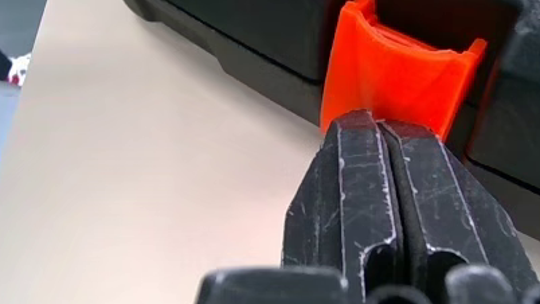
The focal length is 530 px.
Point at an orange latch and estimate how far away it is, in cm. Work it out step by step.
Location: (402, 67)
Opposite edges: (330, 55), (458, 107)
Apparent size = √((458 - 330)² + (107 - 55)²) = 138 px
True size ≈ 2.6 cm
Depth = focal length × true size / apparent size = 530 × 2.6 / 138 = 10.0 cm
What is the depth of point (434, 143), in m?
0.088
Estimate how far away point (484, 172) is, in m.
0.116
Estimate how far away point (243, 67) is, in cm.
14.7
